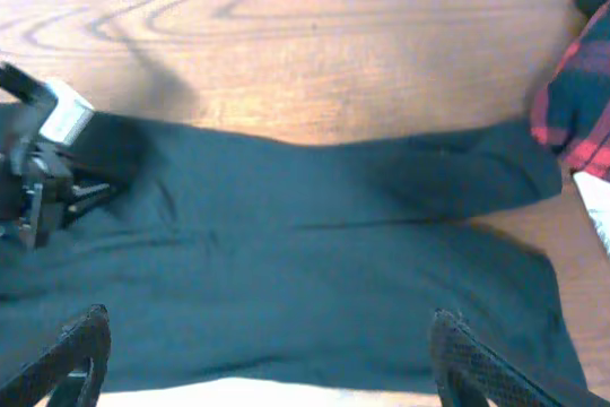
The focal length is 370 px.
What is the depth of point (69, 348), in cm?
7.6
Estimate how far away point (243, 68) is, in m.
0.431
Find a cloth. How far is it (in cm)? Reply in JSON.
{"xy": [278, 256], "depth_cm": 34.8}
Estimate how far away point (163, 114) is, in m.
0.437
